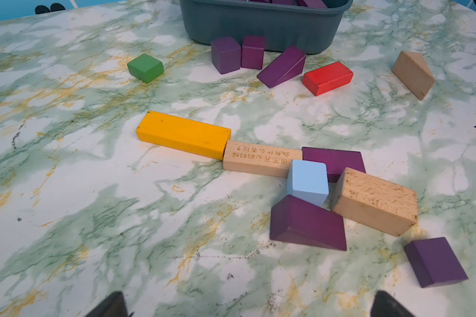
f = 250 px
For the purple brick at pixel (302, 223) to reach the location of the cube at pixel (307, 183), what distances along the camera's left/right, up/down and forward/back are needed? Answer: 1 cm right; 3 cm up; 1 cm forward
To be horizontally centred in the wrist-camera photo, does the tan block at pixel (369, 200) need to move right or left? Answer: Left
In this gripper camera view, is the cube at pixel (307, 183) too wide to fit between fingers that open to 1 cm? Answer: Yep
